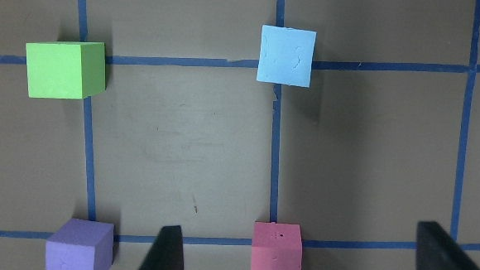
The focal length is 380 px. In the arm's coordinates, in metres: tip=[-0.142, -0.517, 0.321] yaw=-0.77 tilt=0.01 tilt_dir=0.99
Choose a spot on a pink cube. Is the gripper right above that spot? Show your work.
Pink cube: pixel (276, 242)
Going straight down, the gripper lands at: (279, 112)
Gap right in the picture ≈ -0.007 m
Gap up in the picture ≈ -0.152 m
Picture right, in the arm's axes = (cos(yaw), sin(yaw)) = (cos(-0.77), sin(-0.77)) = (0.718, -0.696)
Picture up, in the arm's axes = (-sin(yaw), cos(yaw)) = (0.696, 0.718)
Move = gap right × picture right + gap up × picture up = -0.007 × (0.718, -0.696) + (-0.152) × (0.696, 0.718) = (-0.111, -0.104) m
New position = tip + move = (-0.142, -0.517) + (-0.111, -0.104) = (-0.253, -0.621) m
Length of the move = √((-0.111)² + (-0.104)²) = 0.152 m
Lined up (within 0.02 m)? 0.152 ≥ 0.02, so no
